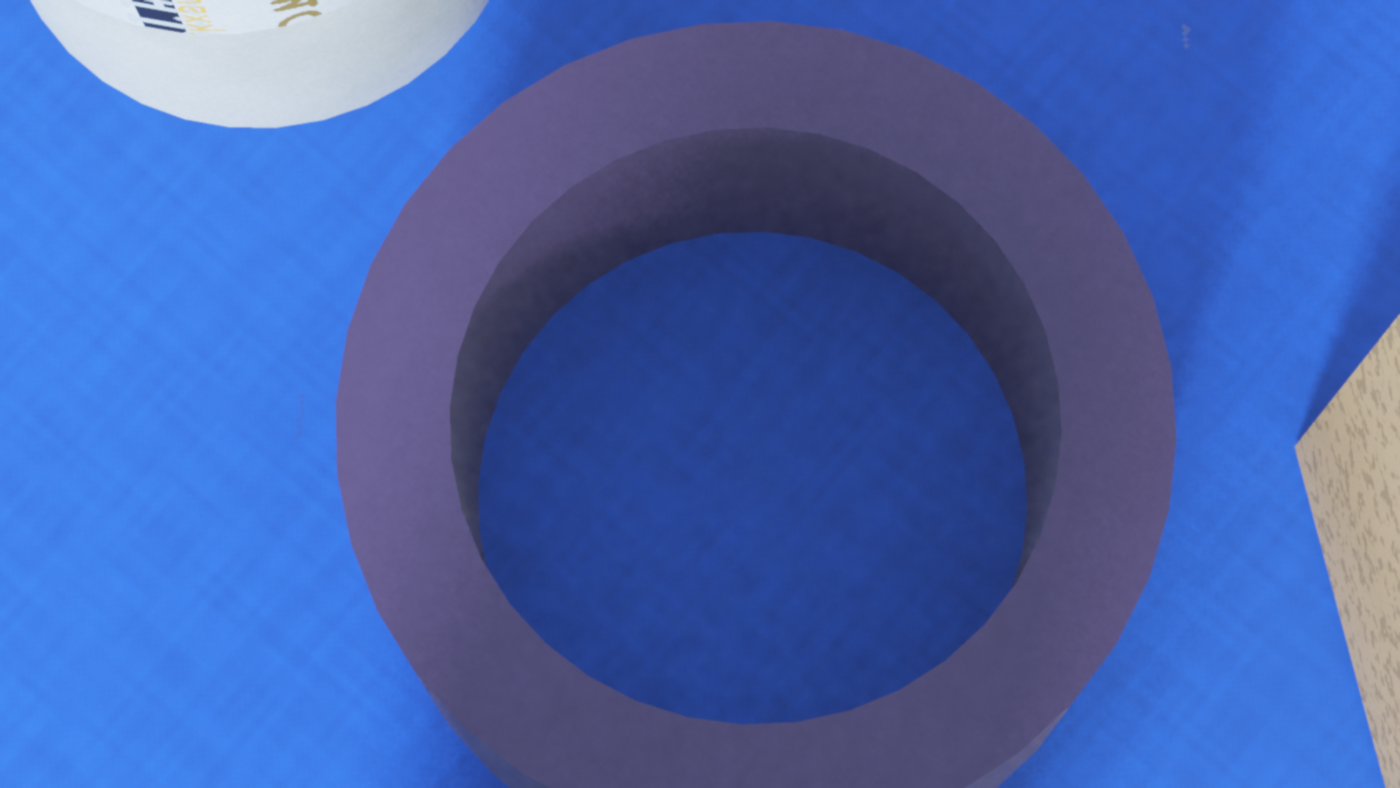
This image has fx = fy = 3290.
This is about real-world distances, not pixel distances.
- straight-line distance the point at (x=1048, y=282) to the point at (x=947, y=255): 2.8 centimetres
- the point at (x=868, y=783) or the point at (x=178, y=179) nearer camera: the point at (x=868, y=783)
- the point at (x=777, y=573) to the point at (x=1354, y=400) dist: 8.5 centimetres
- estimated depth of the point at (x=947, y=255): 43.8 centimetres
- camera range to the point at (x=1354, y=400): 41.5 centimetres
- the point at (x=469, y=195) camera distance: 41.5 centimetres
